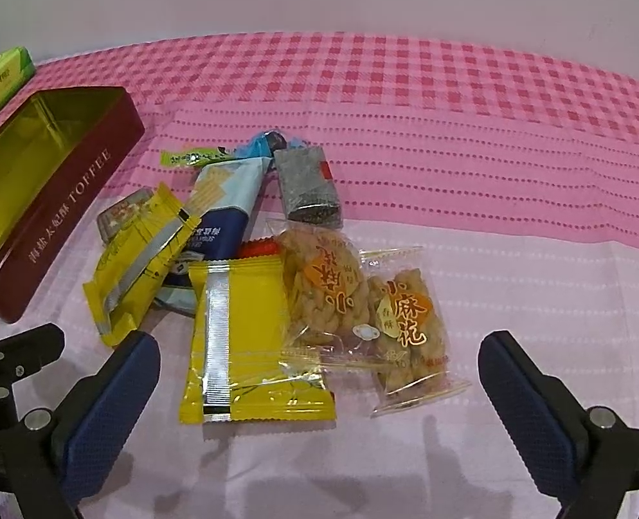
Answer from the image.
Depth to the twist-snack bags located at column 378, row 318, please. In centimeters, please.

20.5 centimeters

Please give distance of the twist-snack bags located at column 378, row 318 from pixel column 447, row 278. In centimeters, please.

6.2 centimeters

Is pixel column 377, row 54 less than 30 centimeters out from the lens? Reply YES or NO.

NO

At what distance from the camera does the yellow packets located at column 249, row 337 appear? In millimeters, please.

191 millimeters

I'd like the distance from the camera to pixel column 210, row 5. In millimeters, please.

415 millimeters

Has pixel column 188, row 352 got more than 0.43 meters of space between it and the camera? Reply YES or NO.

NO

